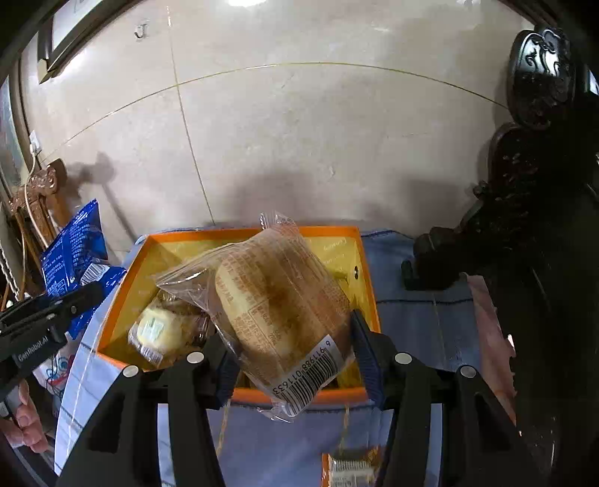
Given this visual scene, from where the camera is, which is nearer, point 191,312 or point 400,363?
point 400,363

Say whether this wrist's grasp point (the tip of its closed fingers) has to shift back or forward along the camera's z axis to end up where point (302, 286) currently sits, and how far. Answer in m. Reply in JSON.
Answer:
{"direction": "back", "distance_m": 0.034}

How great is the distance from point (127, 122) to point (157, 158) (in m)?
0.101

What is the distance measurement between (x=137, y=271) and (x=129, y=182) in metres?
0.242

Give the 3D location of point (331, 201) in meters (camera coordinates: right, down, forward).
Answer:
(0.049, -0.086, 0.371)

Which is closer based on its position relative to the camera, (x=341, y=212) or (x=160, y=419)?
(x=160, y=419)

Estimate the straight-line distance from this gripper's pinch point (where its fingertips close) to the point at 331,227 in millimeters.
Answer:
197

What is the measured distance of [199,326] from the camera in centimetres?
24.8

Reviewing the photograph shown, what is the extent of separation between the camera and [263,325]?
8.2 cm

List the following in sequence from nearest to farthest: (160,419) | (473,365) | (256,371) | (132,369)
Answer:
(132,369)
(256,371)
(160,419)
(473,365)

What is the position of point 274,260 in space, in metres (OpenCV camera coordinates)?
(-0.011, 0.002, 0.094)

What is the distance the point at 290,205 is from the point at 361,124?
0.585 feet

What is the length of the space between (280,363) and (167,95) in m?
0.386

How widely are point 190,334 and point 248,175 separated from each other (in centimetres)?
25.4

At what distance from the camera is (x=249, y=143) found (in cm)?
31.0

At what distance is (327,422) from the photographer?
9.10 inches

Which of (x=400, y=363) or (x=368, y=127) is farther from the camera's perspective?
(x=368, y=127)

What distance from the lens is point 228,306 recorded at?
3.30 inches

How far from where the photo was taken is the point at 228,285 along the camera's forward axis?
0.085 m

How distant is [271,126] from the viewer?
0.944 ft

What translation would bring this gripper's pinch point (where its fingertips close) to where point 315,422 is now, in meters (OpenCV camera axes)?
(0.016, 0.171, 0.102)

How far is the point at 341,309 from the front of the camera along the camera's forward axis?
10.5 centimetres

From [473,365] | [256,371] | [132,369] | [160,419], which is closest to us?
[132,369]

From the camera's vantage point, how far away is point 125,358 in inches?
8.57

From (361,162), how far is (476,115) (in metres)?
0.199

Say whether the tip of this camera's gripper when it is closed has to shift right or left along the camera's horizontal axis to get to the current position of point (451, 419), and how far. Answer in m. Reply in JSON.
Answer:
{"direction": "right", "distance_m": 0.047}

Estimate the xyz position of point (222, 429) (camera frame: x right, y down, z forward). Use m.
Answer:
(-0.102, 0.225, 0.221)
